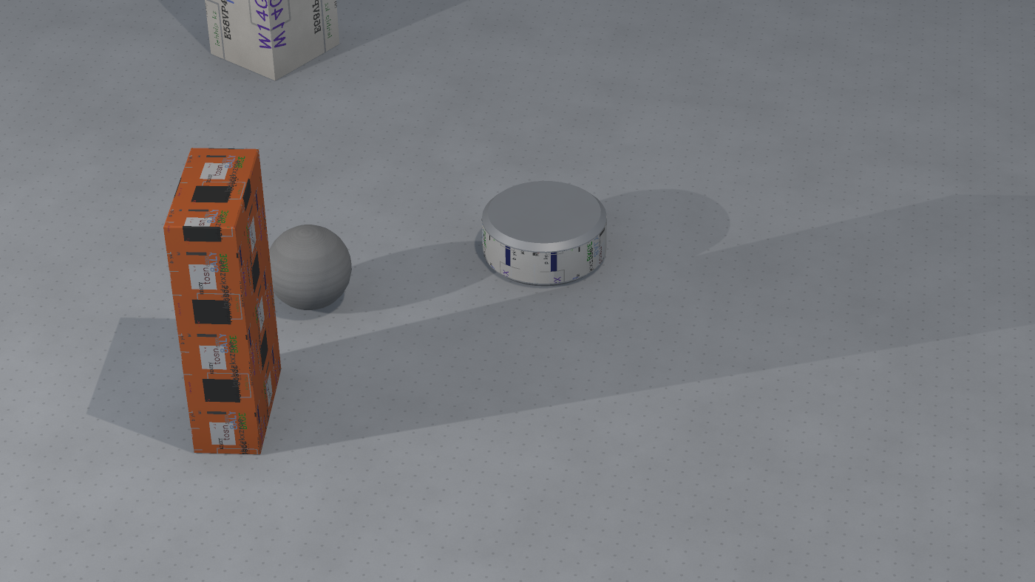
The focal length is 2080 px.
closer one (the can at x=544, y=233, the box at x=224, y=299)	The box.
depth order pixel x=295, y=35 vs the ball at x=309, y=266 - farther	Pixel x=295, y=35.
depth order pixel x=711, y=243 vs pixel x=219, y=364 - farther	Pixel x=711, y=243.
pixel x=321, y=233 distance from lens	1.36 m.
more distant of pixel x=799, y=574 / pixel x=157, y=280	Pixel x=157, y=280.
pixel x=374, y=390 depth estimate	1.31 m.
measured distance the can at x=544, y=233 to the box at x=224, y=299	0.27 m.
